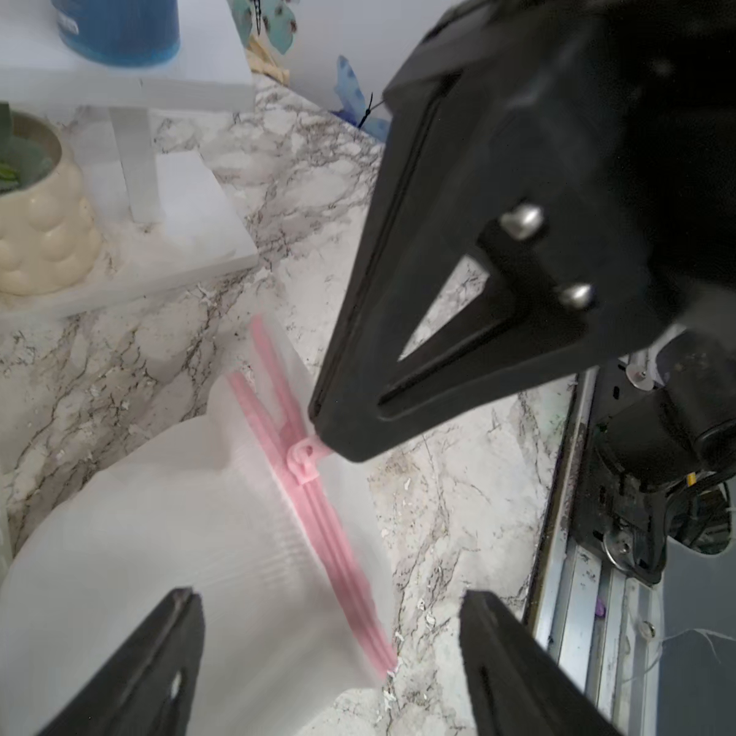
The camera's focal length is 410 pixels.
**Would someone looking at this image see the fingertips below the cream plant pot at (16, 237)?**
Yes.

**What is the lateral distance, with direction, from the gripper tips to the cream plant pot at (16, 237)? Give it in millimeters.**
Looks like 201 millimeters to the left.

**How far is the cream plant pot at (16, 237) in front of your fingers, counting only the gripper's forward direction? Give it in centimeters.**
Close to 21.3 centimeters.

